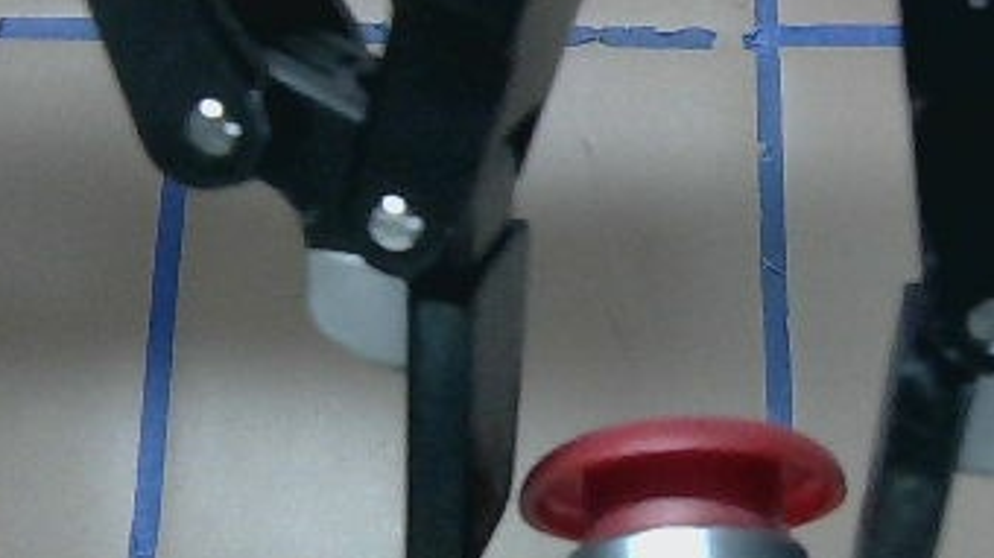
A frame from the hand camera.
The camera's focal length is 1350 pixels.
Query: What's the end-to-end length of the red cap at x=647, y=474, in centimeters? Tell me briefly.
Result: The longest side of the red cap at x=647, y=474 is approximately 4.0 cm.
